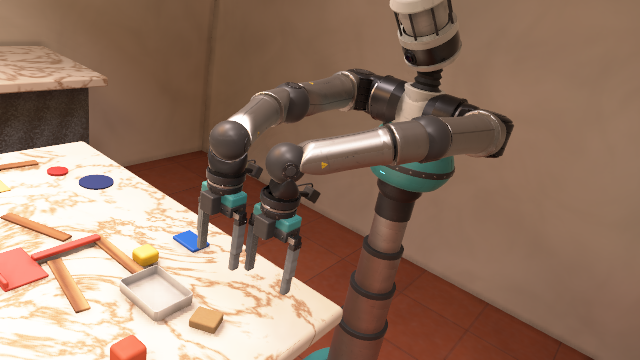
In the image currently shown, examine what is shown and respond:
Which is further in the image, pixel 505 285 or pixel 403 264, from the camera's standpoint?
pixel 403 264

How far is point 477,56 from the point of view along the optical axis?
8.349ft

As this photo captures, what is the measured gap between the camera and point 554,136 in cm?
240.2

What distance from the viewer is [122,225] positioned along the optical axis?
1293mm

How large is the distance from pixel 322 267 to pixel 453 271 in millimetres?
816

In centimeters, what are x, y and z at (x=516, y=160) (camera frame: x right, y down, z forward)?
(106.1, -10.5, 254.1)

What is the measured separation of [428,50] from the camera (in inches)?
41.37

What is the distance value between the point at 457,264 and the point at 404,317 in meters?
0.559

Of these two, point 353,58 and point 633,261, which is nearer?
point 633,261

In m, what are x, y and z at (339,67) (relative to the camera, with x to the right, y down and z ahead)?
(0.128, -0.739, 3.091)

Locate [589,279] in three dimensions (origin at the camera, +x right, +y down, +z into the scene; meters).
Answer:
(1.403, 0.518, 2.451)

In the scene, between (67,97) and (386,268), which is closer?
(386,268)

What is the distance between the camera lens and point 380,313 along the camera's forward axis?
1383 mm

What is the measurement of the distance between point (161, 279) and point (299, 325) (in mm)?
345

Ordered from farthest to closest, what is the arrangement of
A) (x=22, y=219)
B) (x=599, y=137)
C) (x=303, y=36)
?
(x=303, y=36), (x=599, y=137), (x=22, y=219)

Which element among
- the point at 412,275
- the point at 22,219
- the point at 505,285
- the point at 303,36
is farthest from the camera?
the point at 303,36

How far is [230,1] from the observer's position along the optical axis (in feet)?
11.636

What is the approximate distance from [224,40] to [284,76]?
2.176 ft

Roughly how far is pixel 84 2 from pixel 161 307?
100.77 inches

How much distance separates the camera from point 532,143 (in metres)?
2.473

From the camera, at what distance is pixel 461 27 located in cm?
256.2

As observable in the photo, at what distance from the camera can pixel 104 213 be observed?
52.41 inches

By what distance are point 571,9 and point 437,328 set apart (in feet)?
5.661
